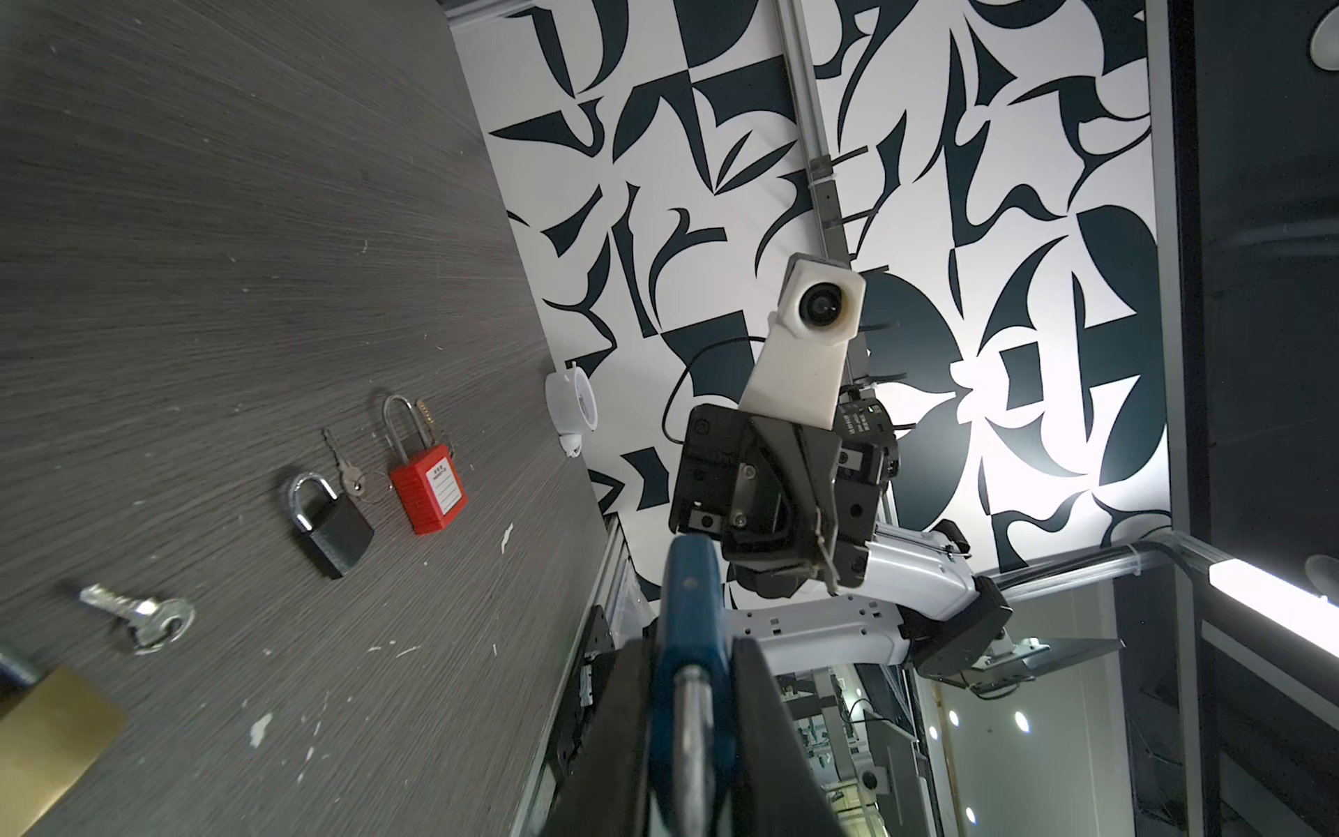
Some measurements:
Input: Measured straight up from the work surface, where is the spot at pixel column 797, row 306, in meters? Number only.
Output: 0.262
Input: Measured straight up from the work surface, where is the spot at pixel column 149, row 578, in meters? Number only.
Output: 0.000
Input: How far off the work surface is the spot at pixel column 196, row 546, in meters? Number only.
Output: 0.000
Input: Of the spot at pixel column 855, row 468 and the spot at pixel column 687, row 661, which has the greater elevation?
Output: spot at pixel column 855, row 468
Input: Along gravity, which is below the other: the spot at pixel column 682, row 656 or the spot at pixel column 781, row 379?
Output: spot at pixel column 682, row 656
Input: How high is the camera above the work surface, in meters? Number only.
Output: 0.216
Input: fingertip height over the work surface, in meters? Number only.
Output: 0.196
